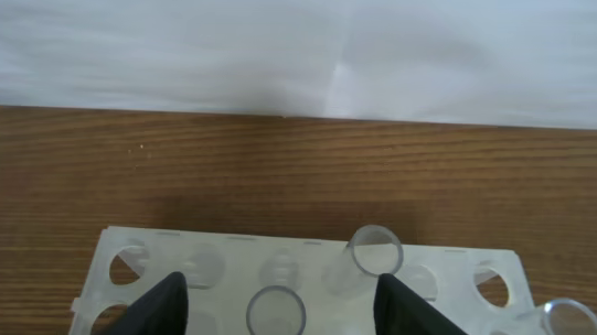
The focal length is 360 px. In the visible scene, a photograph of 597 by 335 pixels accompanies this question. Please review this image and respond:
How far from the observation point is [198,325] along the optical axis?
0.14 metres

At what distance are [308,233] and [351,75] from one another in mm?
123

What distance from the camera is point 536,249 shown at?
262mm

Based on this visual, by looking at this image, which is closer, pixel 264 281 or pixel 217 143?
pixel 264 281

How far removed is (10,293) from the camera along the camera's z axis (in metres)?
0.21

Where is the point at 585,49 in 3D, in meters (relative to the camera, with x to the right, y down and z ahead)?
(0.198, -0.082, 0.255)

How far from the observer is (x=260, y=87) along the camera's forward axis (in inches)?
11.08

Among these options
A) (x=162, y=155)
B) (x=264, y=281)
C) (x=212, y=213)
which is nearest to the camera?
(x=264, y=281)

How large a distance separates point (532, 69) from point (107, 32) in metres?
0.31

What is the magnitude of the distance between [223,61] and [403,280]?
192mm

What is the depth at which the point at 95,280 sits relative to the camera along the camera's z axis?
133mm

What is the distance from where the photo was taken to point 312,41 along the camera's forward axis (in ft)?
0.81

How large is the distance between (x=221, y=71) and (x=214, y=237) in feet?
0.51

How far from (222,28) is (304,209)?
0.14 m

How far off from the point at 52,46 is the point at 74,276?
16.3 cm

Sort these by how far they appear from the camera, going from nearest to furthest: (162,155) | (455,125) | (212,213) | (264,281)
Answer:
(264,281)
(212,213)
(162,155)
(455,125)

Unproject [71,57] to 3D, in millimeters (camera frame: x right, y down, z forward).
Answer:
(-168, -81, 254)

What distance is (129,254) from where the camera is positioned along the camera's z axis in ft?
0.47

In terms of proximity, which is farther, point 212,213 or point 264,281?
point 212,213

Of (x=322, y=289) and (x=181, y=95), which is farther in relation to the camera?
(x=181, y=95)

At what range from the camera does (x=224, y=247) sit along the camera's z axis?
150 mm

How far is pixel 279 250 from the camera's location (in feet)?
0.50

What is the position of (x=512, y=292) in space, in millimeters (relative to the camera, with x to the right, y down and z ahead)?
(86, 51, 148)
